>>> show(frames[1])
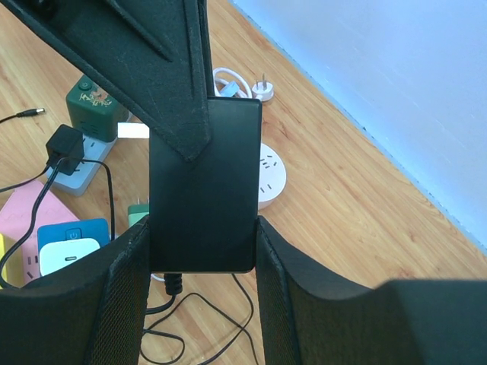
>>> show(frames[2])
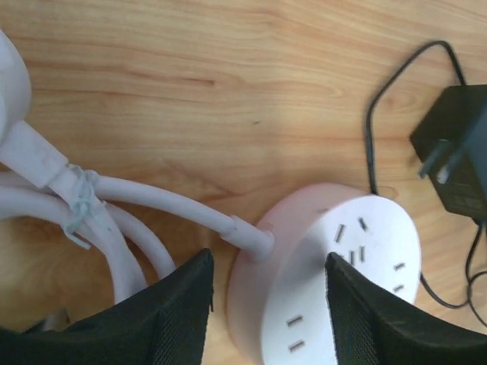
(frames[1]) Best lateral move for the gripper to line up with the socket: left.
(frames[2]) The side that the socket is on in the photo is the right.
